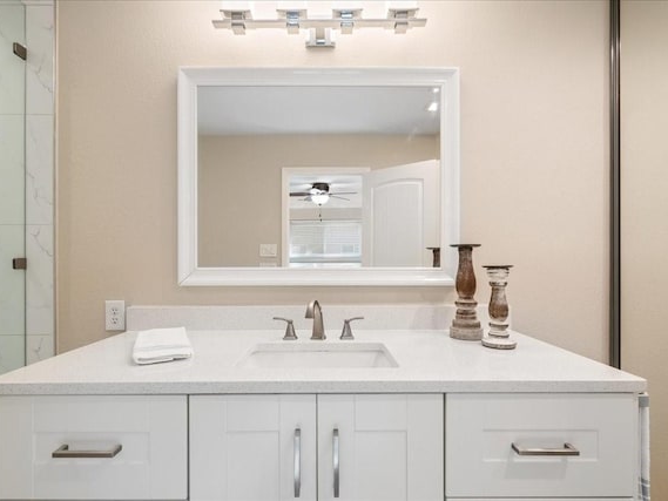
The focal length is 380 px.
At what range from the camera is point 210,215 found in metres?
1.50

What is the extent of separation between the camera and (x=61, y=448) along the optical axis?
2.91ft

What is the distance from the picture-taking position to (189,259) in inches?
58.6

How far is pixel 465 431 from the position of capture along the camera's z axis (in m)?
0.90

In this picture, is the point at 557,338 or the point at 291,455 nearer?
the point at 291,455

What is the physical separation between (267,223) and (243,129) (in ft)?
1.26

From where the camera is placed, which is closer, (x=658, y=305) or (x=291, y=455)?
(x=291, y=455)

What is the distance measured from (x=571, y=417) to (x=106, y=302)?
1.59m

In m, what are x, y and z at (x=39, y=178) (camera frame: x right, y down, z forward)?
(-1.15, -0.28, 1.48)

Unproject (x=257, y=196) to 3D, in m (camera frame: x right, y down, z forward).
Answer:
(-0.30, -0.21, 1.49)

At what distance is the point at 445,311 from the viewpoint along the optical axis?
1497 mm

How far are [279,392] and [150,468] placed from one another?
0.35m

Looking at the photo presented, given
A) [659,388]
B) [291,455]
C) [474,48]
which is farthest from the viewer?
[474,48]

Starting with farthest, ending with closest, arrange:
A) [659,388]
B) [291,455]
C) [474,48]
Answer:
[474,48], [659,388], [291,455]

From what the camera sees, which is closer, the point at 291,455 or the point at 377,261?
the point at 291,455

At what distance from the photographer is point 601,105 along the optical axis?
5.00ft

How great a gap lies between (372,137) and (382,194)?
0.23 metres

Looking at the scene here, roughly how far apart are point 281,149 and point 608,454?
1368mm

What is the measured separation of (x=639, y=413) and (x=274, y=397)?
2.88 feet

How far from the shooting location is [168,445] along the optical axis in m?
0.89

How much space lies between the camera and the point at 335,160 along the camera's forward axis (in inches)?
58.8

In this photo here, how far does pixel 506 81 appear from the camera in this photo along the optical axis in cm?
152

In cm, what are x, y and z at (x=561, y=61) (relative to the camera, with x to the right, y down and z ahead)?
(91, -76, 153)
